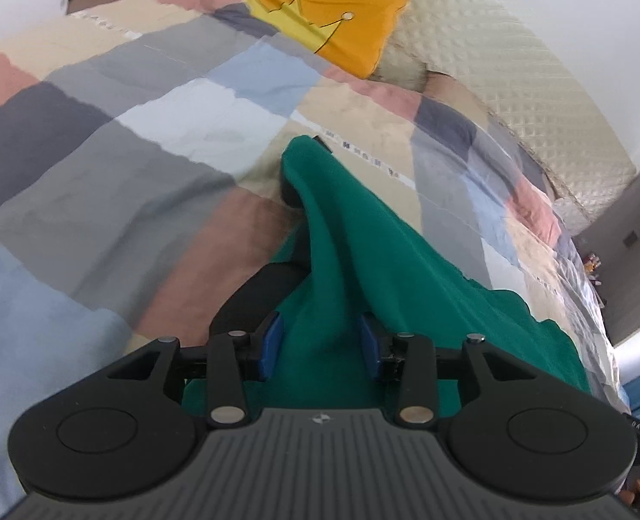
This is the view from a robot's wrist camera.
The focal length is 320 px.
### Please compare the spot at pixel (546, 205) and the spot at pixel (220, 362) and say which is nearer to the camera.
spot at pixel (220, 362)

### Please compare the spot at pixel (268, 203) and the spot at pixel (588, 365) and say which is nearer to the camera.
spot at pixel (268, 203)

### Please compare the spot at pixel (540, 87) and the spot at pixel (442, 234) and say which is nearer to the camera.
spot at pixel (442, 234)

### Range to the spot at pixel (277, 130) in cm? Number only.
42.3

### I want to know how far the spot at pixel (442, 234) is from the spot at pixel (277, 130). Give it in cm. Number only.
29.6

